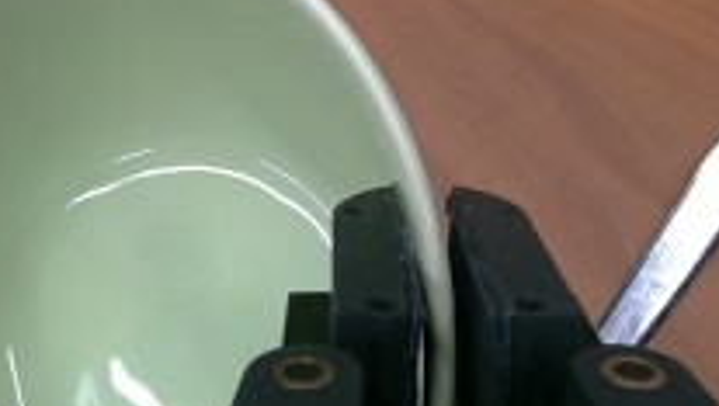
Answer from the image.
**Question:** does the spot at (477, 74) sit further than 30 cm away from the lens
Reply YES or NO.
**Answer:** NO

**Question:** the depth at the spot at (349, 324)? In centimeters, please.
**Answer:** ~7.1 cm

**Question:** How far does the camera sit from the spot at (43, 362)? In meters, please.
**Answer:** ~0.139 m

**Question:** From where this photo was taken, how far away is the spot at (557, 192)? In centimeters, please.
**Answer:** ~14.7 cm

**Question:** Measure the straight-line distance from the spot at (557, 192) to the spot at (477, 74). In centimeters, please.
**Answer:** ~3.1 cm

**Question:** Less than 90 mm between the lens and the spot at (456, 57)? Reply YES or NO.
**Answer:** NO

